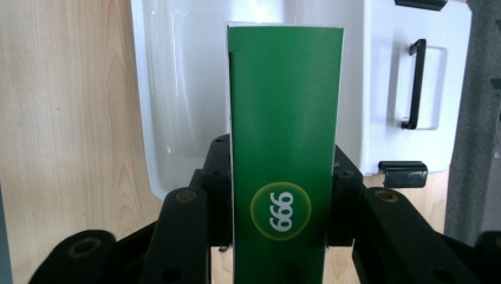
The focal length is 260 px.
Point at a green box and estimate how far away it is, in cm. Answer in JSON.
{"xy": [284, 57], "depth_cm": 6.6}
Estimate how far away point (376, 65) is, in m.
0.318
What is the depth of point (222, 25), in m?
0.301
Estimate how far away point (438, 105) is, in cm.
34.4
